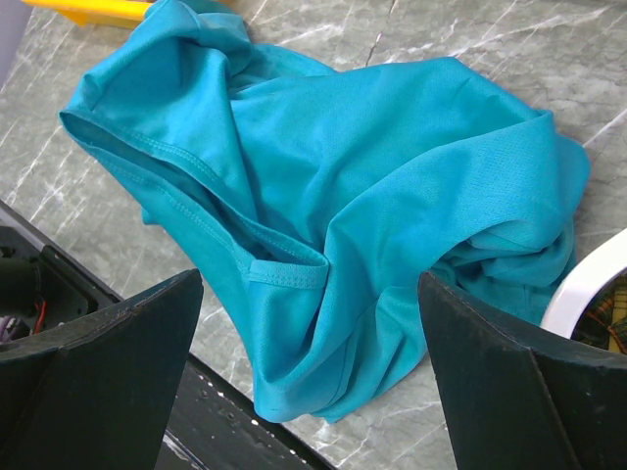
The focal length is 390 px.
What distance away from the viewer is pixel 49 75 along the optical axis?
484 mm

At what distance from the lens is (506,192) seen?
0.612 ft

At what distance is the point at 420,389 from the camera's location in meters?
0.262

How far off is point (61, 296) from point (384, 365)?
1.162ft

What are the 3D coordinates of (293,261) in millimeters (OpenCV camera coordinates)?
(-19, 20, 267)

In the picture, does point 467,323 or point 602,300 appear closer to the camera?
point 467,323

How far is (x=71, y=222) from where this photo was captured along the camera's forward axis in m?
0.430

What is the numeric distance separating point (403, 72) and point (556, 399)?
0.217 meters

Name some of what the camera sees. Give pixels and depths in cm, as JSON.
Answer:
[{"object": "t-shirt", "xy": [372, 166], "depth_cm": 24.8}]

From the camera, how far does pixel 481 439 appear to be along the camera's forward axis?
91mm

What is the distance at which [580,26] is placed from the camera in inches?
9.88

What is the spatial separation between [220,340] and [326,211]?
15.6cm

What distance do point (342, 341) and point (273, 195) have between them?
115mm

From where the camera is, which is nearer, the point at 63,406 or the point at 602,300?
the point at 63,406

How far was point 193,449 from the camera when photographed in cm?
32.4

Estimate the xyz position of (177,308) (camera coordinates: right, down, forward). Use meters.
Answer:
(-0.047, 0.025, 0.126)

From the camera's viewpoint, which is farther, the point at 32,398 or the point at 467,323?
the point at 467,323

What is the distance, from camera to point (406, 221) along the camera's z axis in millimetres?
227
